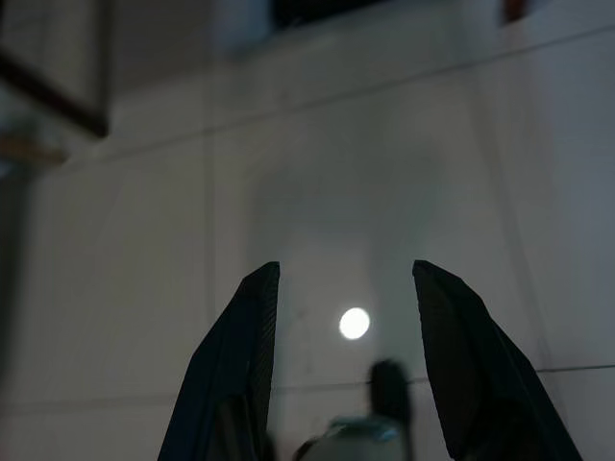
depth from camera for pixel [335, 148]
0.811 m
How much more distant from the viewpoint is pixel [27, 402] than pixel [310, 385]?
0.177 m
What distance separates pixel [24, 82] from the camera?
0.799 m
